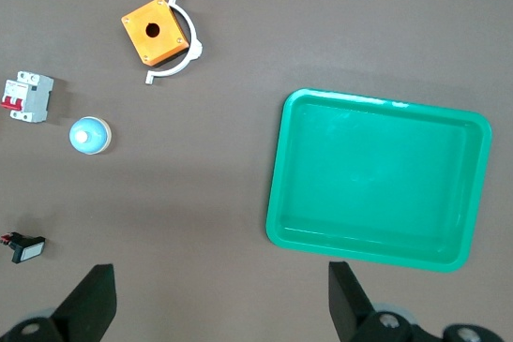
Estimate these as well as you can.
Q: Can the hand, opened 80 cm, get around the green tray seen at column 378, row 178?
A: Yes.
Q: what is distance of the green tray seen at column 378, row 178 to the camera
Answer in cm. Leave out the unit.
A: 60.1
